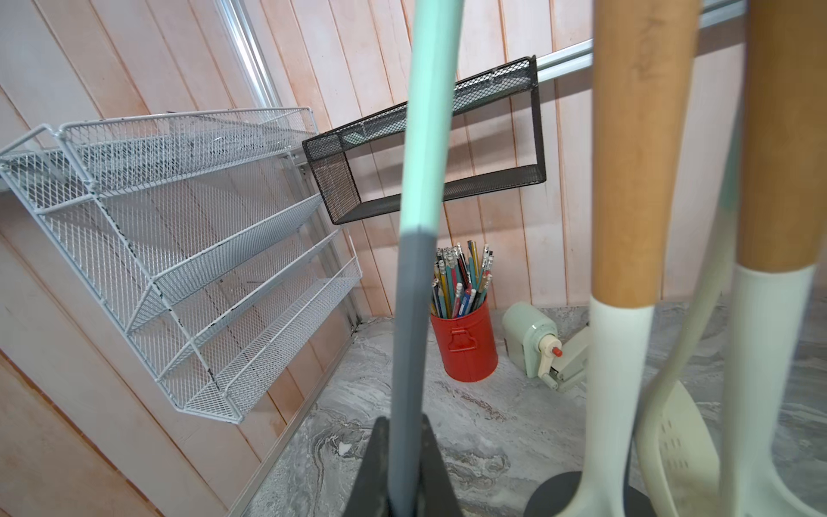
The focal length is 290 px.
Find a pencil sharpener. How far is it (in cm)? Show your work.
Position in the image: (549, 359)
Endpoints: (532, 377), (553, 321)
Apparent span = √((553 − 532)² + (377 − 321)²) = 60 px
Real span ≈ 8.1 cm
Depth = focal length × real span ÷ apparent span = 290 × 8.1 ÷ 60 = 39.1 cm
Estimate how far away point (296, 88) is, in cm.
53.0
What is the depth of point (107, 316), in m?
0.342
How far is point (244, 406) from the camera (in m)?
0.325
